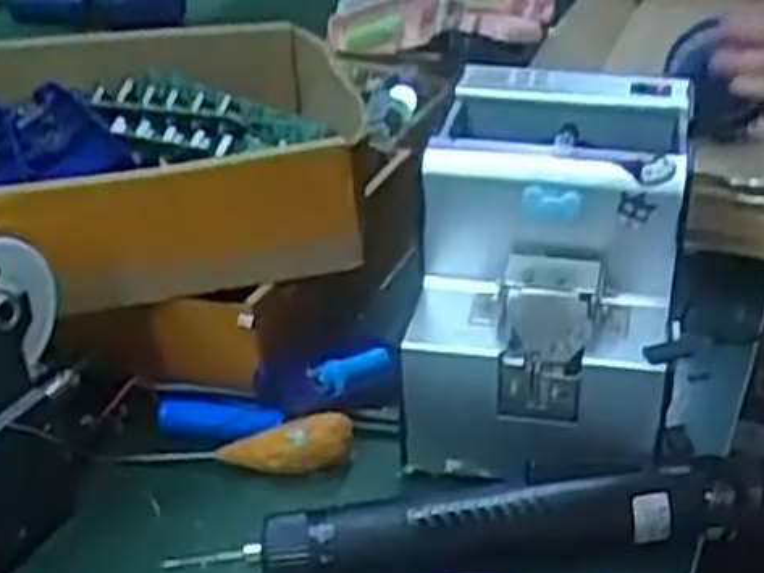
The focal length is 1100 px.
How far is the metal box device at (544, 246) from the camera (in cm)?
56.5
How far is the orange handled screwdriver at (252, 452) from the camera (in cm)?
55.5
